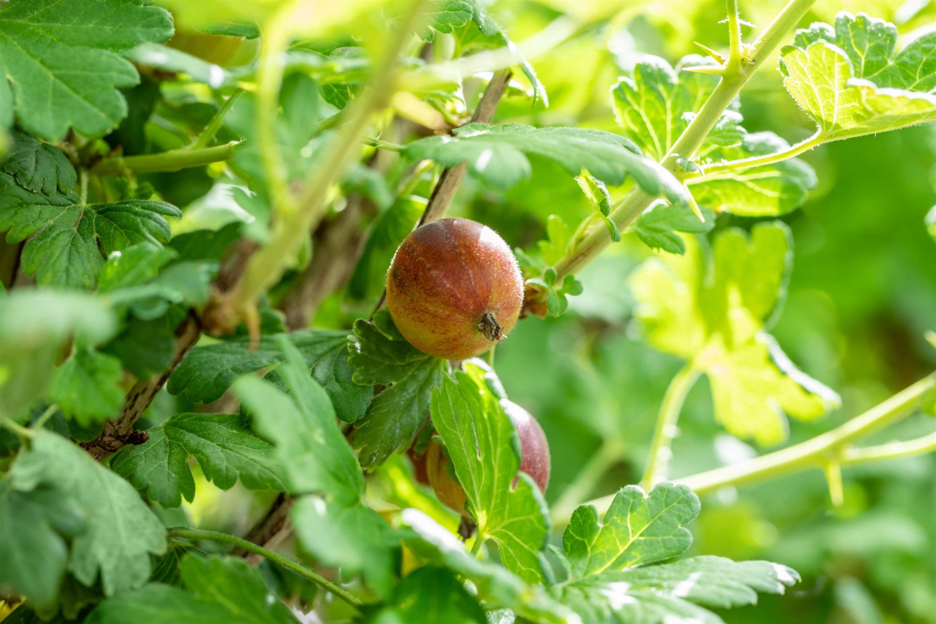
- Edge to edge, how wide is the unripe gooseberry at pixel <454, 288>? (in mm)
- I'd say 19 mm.
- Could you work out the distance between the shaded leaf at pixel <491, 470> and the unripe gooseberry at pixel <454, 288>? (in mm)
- Around 28 mm.
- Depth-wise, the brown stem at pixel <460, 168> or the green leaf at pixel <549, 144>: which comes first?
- The closer one is the green leaf.
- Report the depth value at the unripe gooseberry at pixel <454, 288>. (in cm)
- Depth: 17.3 cm.
